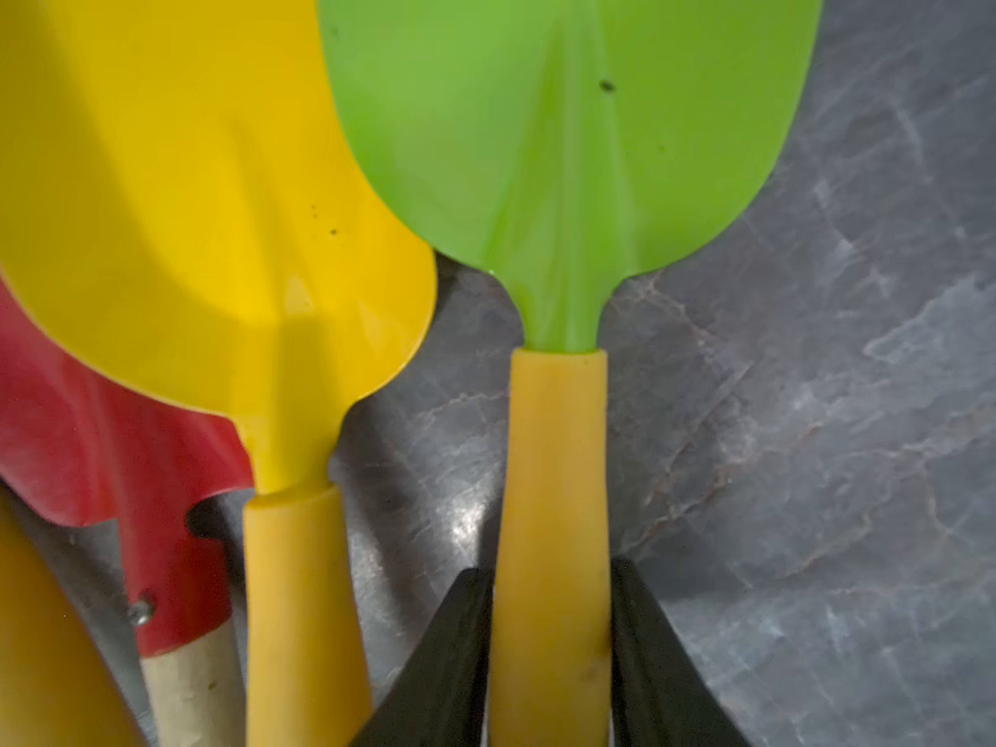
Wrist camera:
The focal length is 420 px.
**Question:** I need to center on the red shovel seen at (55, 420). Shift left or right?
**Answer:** Left.

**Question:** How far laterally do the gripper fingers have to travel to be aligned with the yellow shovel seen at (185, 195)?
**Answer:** Left 7.0 cm.

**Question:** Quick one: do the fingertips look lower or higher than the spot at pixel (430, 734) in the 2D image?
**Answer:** Higher.

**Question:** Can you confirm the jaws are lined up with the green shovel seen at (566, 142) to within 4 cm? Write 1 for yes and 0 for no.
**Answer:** 0

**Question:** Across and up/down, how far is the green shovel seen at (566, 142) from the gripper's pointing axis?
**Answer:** Right 0.2 cm; up 8.7 cm.

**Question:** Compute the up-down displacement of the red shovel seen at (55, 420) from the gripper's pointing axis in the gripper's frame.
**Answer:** Up 2.9 cm.

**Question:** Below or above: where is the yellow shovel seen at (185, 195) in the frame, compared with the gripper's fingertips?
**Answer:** Above.

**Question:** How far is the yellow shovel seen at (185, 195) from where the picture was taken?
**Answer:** 8.0 cm.

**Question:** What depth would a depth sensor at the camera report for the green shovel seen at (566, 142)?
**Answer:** 6.9 cm.

